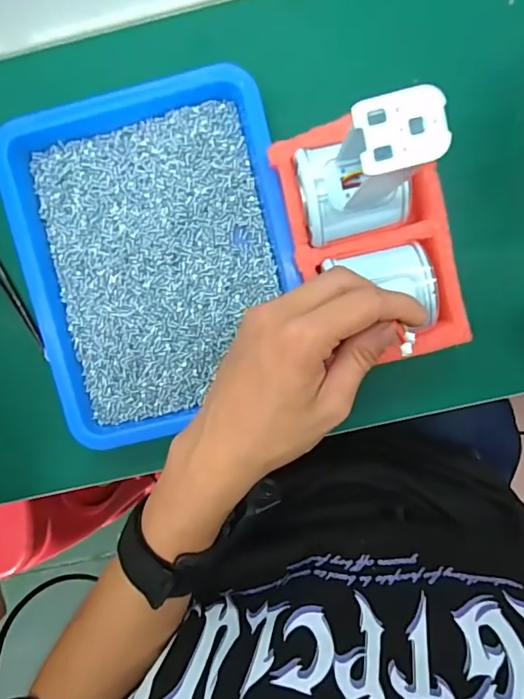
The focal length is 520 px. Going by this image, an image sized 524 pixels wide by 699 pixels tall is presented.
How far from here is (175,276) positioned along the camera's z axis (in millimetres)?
352

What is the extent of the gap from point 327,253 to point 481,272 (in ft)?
0.441

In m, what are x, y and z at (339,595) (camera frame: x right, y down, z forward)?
(0.047, 0.150, 0.307)

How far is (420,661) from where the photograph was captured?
0.253 metres

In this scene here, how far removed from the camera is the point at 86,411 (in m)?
0.351

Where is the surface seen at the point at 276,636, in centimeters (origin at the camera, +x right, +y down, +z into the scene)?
(0.8, 15.9, 27.8)

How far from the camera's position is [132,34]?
0.354 m

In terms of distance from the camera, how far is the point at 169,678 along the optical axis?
26.9 centimetres

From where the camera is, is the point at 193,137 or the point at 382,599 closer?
the point at 382,599

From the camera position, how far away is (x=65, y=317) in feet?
1.150

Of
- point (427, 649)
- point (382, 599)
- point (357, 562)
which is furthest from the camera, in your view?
point (357, 562)

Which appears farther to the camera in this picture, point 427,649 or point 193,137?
point 193,137

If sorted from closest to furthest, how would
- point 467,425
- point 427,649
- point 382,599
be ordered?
1. point 427,649
2. point 382,599
3. point 467,425

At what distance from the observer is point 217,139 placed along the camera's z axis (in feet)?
1.126

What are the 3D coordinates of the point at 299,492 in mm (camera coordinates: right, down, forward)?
(29, 111, 393)

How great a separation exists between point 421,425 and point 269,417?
0.258m

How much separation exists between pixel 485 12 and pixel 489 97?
5.0 cm

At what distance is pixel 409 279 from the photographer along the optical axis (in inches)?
11.50

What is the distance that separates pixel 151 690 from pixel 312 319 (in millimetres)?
211

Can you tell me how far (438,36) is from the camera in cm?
35.8

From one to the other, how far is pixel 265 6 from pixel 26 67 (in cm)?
16.4

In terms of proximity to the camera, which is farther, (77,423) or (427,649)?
(77,423)

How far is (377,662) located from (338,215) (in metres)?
0.239
